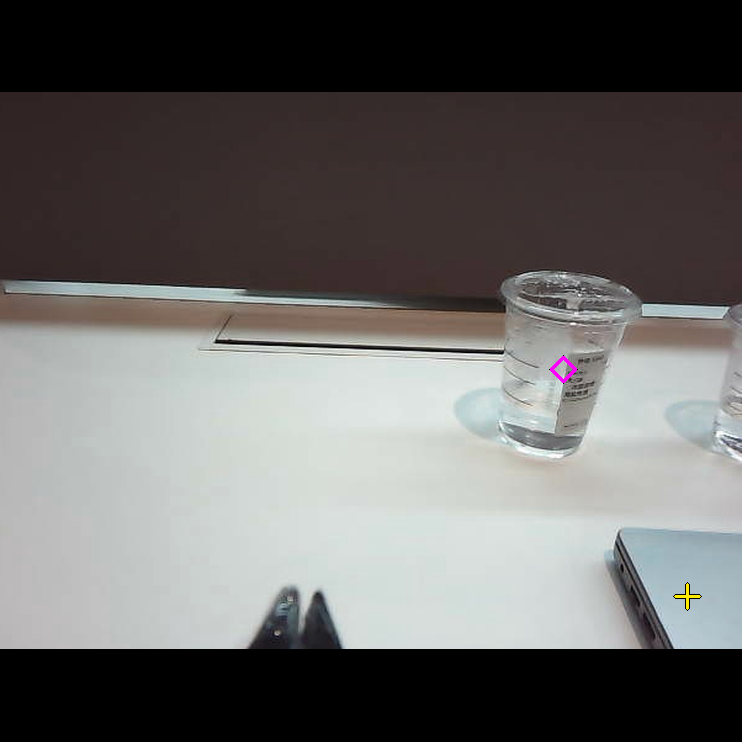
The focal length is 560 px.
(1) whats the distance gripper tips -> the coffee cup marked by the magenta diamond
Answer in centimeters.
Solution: 33.4 cm, roughly.
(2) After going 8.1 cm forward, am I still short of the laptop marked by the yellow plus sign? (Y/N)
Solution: Y
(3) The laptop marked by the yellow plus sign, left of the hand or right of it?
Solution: Right.
